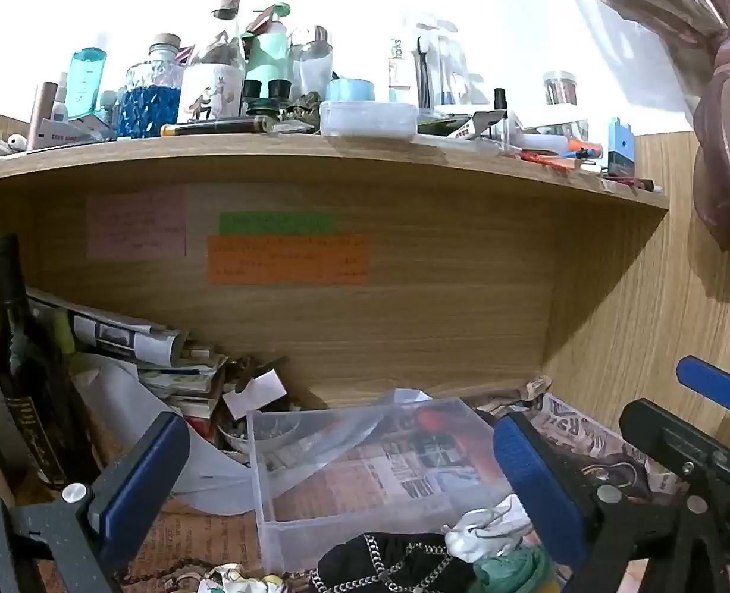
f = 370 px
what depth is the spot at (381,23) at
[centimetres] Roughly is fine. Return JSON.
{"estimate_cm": 42}
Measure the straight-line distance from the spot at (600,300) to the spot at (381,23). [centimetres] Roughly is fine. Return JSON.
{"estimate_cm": 50}
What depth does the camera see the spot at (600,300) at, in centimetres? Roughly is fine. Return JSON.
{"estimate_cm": 44}
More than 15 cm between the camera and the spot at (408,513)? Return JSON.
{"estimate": true}
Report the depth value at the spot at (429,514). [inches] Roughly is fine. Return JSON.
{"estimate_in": 10}
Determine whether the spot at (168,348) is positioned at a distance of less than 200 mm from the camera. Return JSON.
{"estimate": false}
